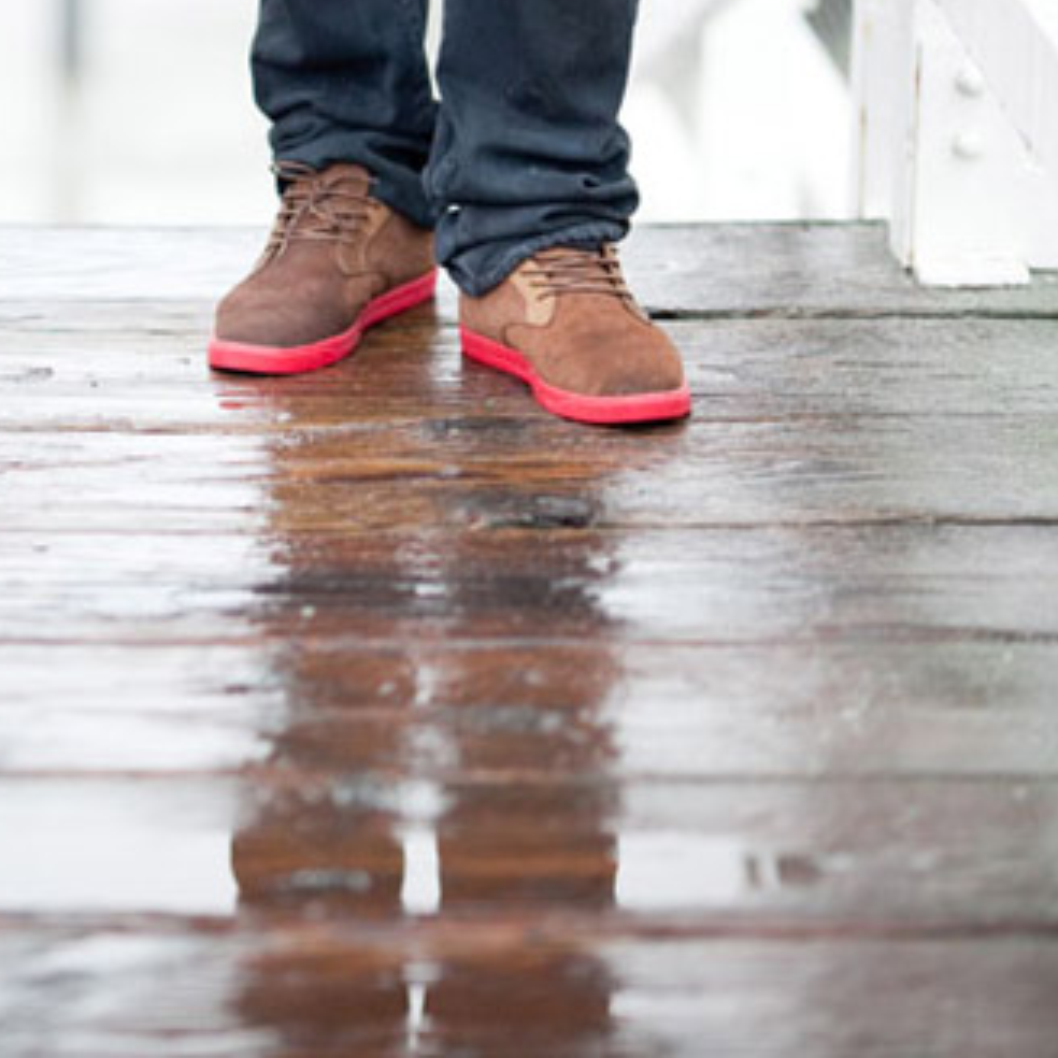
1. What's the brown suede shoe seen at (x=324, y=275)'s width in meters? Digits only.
0.10
